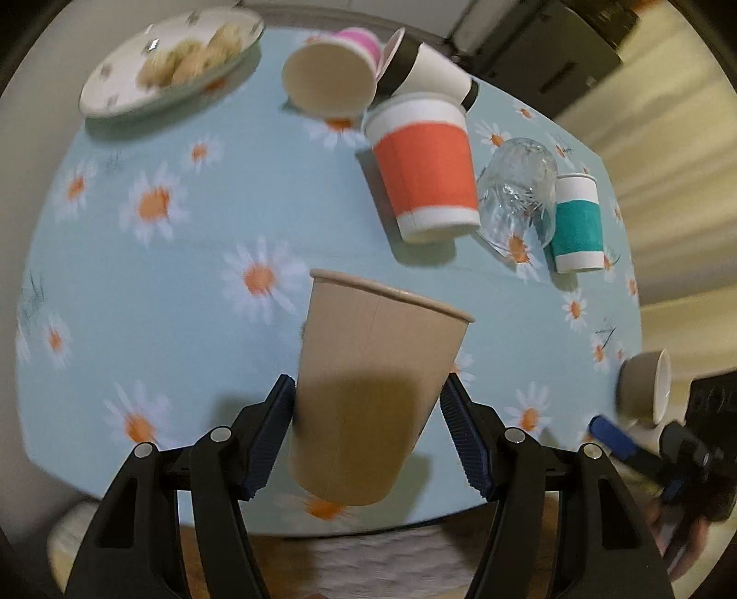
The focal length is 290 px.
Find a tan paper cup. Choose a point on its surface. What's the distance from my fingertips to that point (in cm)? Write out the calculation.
Where the fingertips would meet: at (369, 382), depth ~ 13.1 cm
Tan paper cup: at (380, 348), depth ~ 8.7 cm
Forward = object depth - fingertip depth = 8.7 - 13.1 = -4.4 cm
Right of the fingertips ~ 0.3 cm
Down from the fingertips ~ -2.2 cm
Straight-line distance = sqrt(forward**2 + right**2 + down**2) = sqrt((-4.4)**2 + 0.3**2 + (-2.2)**2) = 4.9 cm
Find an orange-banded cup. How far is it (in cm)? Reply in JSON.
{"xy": [418, 134], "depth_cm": 15.2}
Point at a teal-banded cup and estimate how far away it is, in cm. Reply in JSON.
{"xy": [576, 244], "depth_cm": 21.1}
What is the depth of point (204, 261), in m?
0.160
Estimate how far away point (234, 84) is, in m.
0.181
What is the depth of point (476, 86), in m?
0.196
